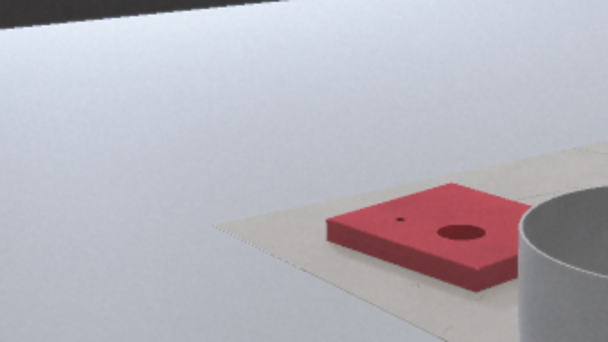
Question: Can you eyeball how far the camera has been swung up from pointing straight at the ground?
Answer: about 73°

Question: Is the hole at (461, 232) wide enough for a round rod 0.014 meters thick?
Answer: yes

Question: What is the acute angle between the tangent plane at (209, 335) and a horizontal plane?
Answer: about 0°

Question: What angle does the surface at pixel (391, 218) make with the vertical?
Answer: about 89°

